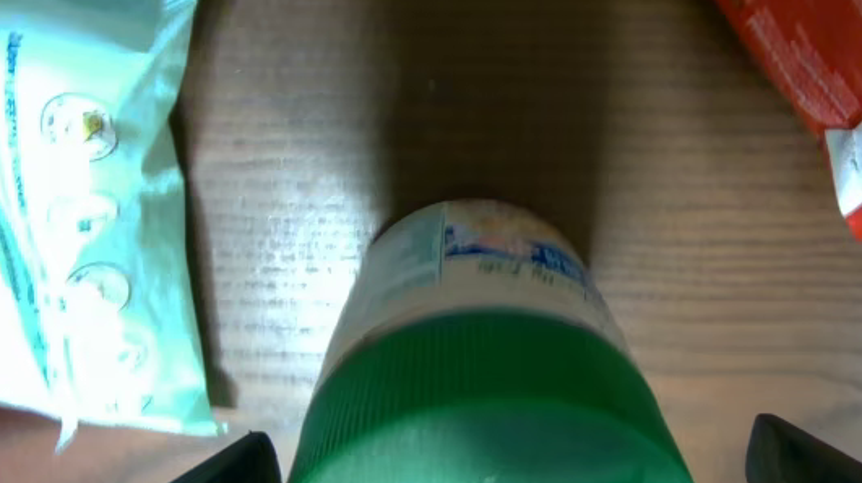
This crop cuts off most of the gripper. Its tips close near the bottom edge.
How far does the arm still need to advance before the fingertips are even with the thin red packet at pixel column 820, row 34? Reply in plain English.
Around 56 millimetres to go.
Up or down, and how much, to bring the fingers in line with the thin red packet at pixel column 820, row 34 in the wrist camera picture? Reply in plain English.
Approximately 72 millimetres up.
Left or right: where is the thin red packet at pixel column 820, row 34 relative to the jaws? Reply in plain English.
Right, that's it.
